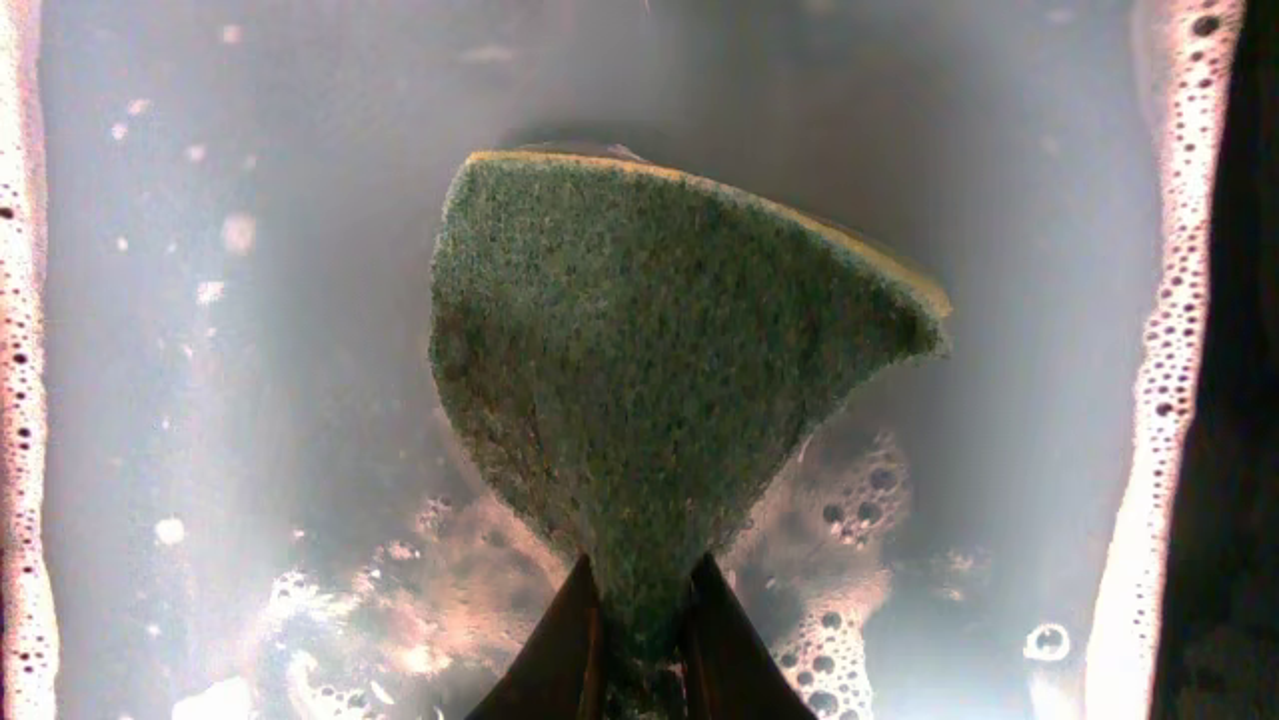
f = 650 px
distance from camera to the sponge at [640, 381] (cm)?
8.3 centimetres from the camera.

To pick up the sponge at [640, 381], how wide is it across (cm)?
Best guess: 6.1 centimetres.

